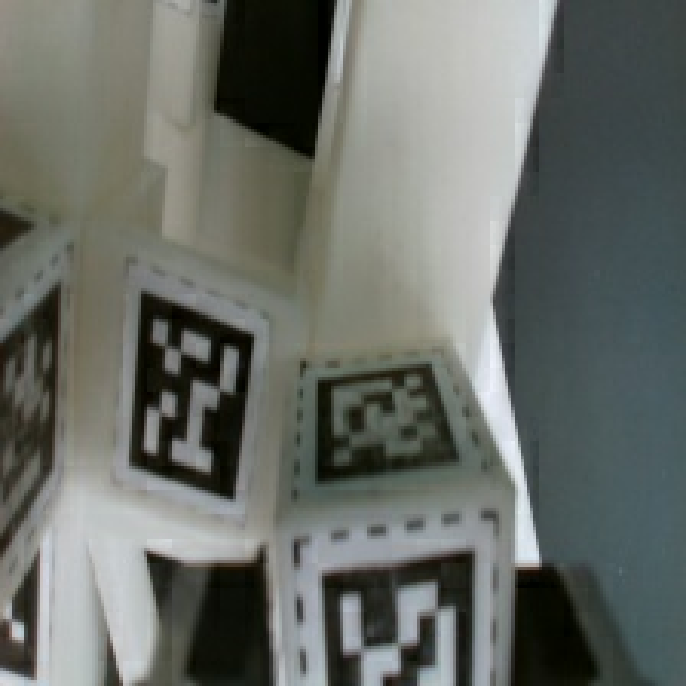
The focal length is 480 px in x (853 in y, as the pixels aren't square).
### How far away does the spot at pixel [555, 418] sit from the point where this was shot?
205 millimetres.

### How far away does the spot at pixel [359, 350] sit from the point where this was shot?
87 millimetres.

### How far away does the spot at pixel [237, 179] sit from the point where this was shot?
176 millimetres.

### How far away does the spot at pixel [68, 163] sit from the point where this was shot?
75 millimetres.

### How far away does the spot at pixel [650, 414] sit from the point where this was shot?
208 millimetres.

### How far away does the spot at pixel [338, 614] sit from the point where this was shot?
59 millimetres.

